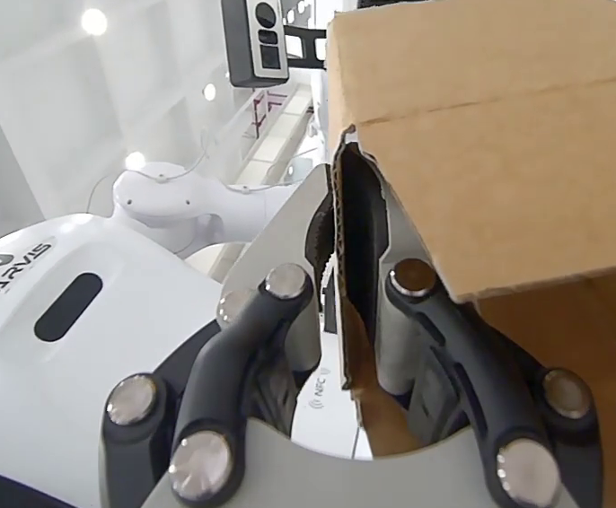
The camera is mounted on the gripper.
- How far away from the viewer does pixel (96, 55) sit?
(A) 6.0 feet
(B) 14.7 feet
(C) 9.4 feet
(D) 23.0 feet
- B
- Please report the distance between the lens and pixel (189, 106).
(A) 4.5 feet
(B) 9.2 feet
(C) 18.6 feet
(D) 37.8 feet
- C
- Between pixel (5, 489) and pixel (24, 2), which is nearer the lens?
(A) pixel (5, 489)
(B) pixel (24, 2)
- A
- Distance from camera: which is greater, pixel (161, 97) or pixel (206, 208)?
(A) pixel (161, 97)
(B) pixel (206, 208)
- A
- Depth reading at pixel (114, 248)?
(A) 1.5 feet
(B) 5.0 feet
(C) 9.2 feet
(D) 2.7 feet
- A
